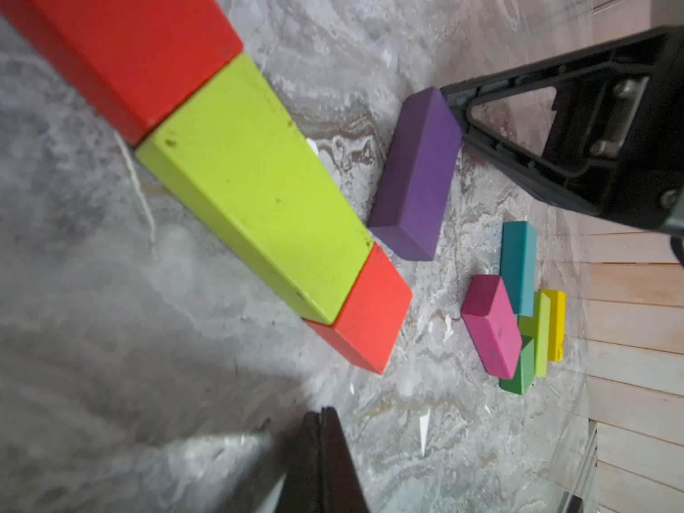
I need the length of the magenta block seen at (488, 312). Measure in meters. Tell me briefly.
Approximately 0.064 meters.
Please report the distance between the lens and the lime brick seen at (227, 153). Measure in meters. Tell me briefly.
Maybe 0.063 meters.
Who's closer to the camera, the red block seen at (137, 37) or the magenta block seen at (488, 312)? Tell me briefly.
The red block is closer.
